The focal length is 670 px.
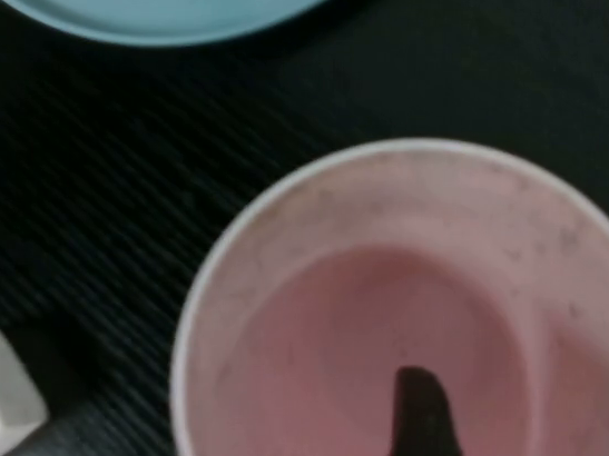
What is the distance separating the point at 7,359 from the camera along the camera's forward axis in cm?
21.3

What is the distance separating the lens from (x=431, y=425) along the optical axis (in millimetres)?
94

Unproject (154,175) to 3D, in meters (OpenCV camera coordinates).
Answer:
(-0.051, -0.018, 0.228)

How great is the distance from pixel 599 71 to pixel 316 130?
92mm

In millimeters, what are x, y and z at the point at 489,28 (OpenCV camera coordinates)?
(61, -66, 224)

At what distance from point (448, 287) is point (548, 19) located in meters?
0.096

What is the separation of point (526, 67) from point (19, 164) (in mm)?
174

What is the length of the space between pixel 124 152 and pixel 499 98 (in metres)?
0.126

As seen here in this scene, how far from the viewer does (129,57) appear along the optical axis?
236mm

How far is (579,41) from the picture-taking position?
221 mm

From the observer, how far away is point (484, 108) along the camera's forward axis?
220mm

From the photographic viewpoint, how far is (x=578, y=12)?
223 millimetres

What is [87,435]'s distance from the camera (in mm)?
215

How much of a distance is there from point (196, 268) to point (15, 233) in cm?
6.5

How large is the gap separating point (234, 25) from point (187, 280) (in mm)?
88

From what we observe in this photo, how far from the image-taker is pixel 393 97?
22.4cm

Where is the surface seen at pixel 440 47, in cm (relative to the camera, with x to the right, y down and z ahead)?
(4.5, -6.0, 22.5)

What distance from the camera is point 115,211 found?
0.227 m
